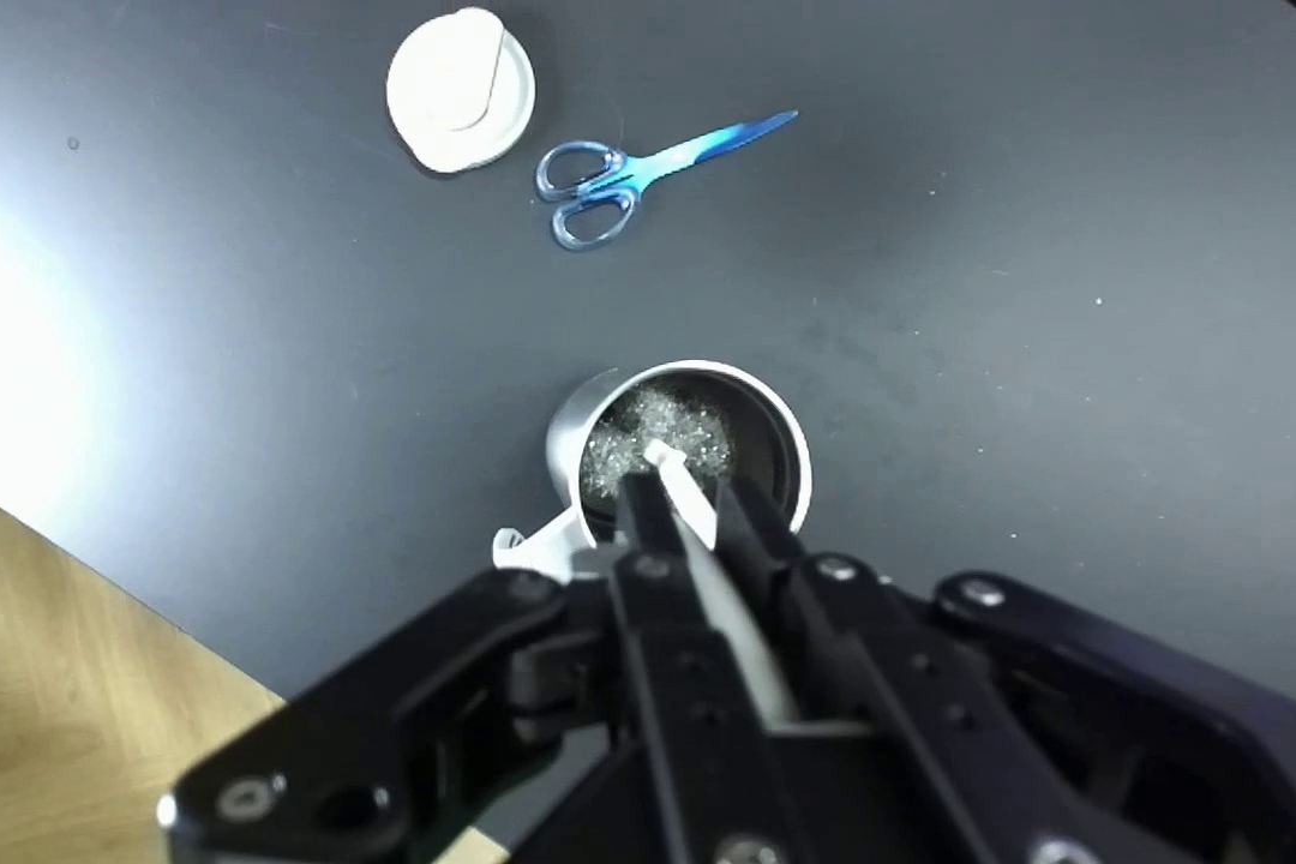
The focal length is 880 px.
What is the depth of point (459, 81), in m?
0.516
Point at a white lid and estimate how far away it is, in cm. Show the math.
Pixel: (460, 73)
Edge pixels: (394, 123), (526, 57)
Apparent size = √((526 - 394)² + (123 - 57)²) = 148 px
True size ≈ 8.7 cm
Depth = focal length × true size / apparent size = 880 × 8.7 / 148 = 51.7 cm
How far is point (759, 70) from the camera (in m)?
0.531
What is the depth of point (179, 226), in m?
0.536
